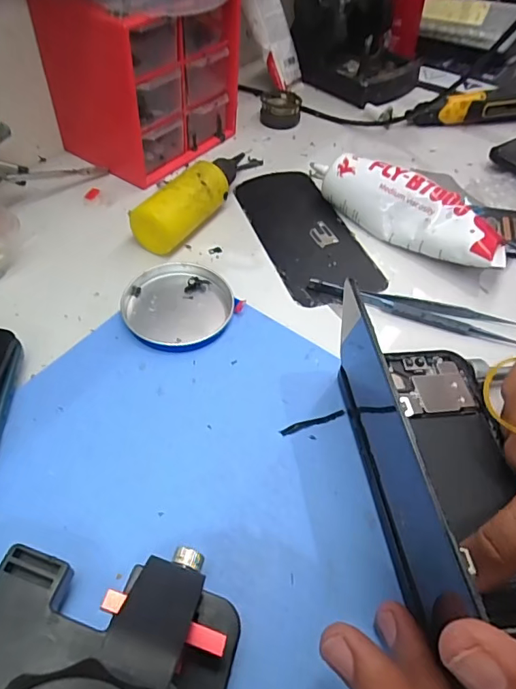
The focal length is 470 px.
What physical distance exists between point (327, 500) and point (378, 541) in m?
0.03

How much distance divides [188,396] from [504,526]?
148 millimetres

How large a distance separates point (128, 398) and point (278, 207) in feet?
0.65

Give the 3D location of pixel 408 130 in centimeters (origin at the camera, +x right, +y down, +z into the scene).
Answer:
(14.6, -20.8, 45.7)

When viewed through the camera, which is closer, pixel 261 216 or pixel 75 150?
pixel 261 216

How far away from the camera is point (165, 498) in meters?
0.21

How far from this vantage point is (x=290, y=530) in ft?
0.69

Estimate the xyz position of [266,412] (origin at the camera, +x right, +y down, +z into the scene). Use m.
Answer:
(0.004, 0.035, 0.246)

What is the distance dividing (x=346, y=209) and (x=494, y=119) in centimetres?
23.9

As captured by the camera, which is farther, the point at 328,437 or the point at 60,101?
the point at 60,101

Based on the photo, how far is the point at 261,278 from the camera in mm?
319

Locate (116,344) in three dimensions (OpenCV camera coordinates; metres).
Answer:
(-0.081, 0.000, 0.266)

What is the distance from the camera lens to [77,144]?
1.282 feet

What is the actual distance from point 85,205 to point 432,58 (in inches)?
18.77

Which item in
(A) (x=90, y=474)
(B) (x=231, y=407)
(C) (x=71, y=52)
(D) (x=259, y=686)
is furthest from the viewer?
(C) (x=71, y=52)

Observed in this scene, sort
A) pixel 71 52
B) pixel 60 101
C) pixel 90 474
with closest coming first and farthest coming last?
pixel 90 474 < pixel 71 52 < pixel 60 101

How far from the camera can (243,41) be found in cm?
55.7

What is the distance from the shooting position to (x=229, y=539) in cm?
20.6

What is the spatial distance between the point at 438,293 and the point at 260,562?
0.681 ft

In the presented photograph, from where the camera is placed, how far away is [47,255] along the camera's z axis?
1.063 feet

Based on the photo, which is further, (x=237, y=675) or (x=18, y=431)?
(x=18, y=431)

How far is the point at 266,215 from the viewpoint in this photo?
0.36 metres

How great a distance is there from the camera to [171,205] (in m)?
0.31
